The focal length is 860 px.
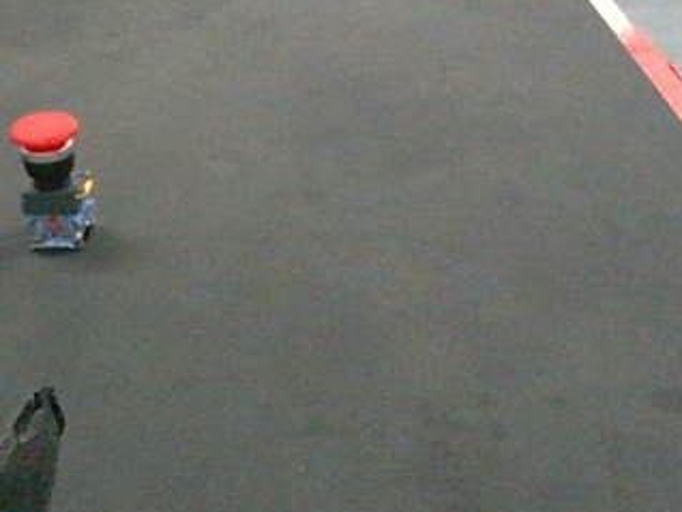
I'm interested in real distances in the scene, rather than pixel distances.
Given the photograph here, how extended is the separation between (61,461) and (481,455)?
7.32 inches

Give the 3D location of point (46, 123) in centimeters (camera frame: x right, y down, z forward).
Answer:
(-16.9, -7.6, 48.8)

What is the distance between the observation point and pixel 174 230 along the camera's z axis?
543mm

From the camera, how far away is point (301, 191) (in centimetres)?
59.1

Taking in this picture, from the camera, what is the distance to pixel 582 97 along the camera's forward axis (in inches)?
29.29

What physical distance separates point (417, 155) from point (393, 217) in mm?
95

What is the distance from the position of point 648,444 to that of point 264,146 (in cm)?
36.3

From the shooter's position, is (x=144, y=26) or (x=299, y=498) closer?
(x=299, y=498)

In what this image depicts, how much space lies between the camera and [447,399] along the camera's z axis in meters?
0.418

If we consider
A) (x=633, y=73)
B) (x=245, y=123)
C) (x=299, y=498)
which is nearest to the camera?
(x=299, y=498)

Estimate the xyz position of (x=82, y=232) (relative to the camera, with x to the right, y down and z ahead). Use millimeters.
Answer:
(-155, -14, 514)

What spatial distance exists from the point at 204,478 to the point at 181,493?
0.012m

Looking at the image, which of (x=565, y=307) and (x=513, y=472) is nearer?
(x=513, y=472)

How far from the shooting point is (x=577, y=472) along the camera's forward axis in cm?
38.2

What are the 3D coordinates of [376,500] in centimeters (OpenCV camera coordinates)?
(1.5, 10.3, 36.6)

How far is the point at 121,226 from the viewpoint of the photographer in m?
0.543

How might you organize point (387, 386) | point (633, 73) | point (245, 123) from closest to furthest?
point (387, 386) < point (245, 123) < point (633, 73)

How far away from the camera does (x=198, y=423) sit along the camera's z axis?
401 mm

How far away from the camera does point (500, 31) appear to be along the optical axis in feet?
2.907

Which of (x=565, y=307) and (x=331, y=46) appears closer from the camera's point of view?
(x=565, y=307)

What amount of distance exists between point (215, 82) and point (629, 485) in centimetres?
51.2

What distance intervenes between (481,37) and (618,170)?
29.2 centimetres

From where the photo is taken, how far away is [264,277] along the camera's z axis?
1.644 feet
